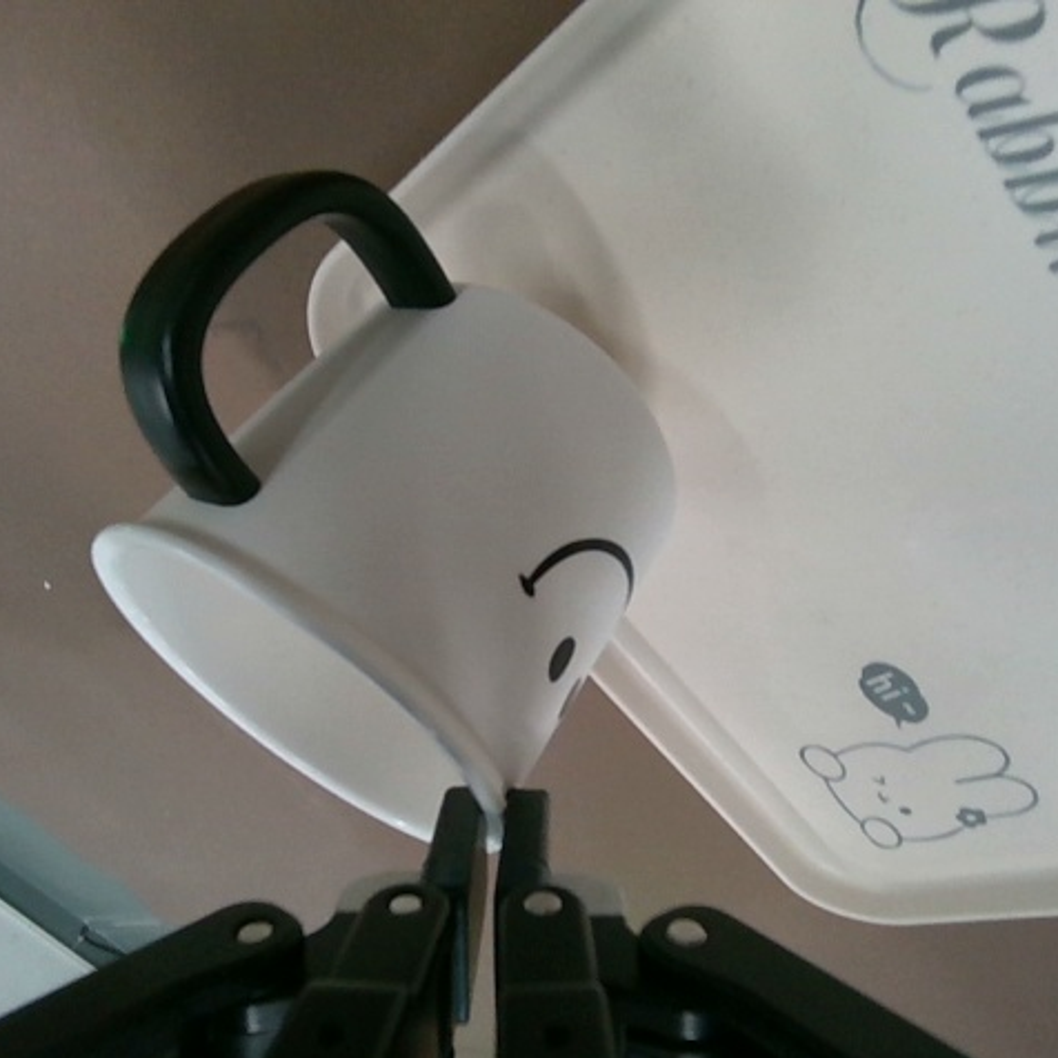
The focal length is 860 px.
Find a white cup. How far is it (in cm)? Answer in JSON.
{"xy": [392, 576], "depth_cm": 13.3}
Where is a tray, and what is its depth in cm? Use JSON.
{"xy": [910, 261], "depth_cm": 18.4}
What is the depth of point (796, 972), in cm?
10.2
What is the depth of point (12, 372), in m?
0.312
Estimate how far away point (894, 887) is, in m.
0.323
